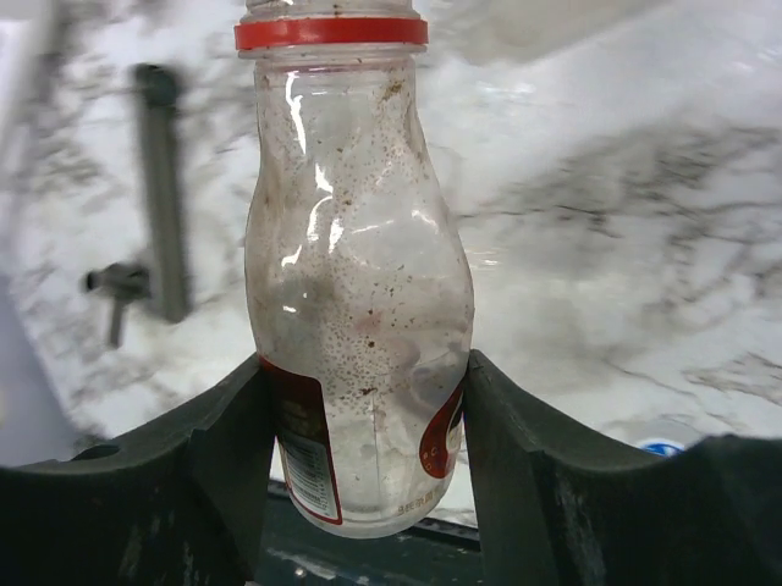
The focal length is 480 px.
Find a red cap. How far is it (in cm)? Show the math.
Location: (362, 29)
Opposite edges: (235, 35), (426, 29)
Size in the image = √((426 - 235)² + (35 - 29)²) = 191 px
Actual size ≈ 3.7 cm
Distance from the camera = focal length × actual size / size in the image = 480 × 3.7 / 191 = 9.3 cm
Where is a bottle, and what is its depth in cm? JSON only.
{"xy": [359, 281], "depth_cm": 10.2}
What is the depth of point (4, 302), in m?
0.643
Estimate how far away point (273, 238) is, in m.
0.104
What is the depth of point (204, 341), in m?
0.409
